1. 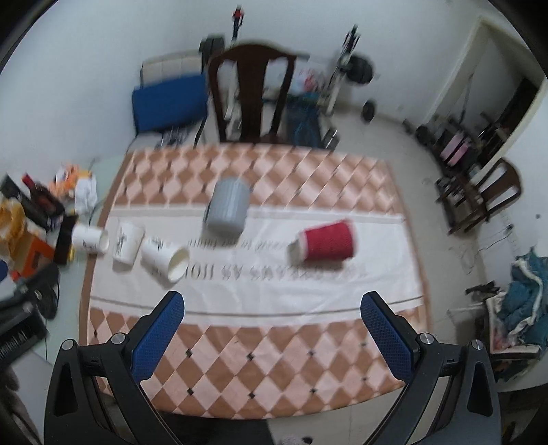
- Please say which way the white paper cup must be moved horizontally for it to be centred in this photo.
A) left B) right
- B
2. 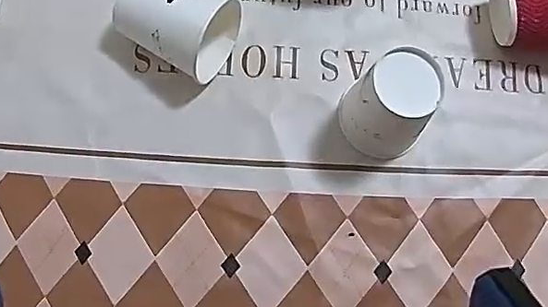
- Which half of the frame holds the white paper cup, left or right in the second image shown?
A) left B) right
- B
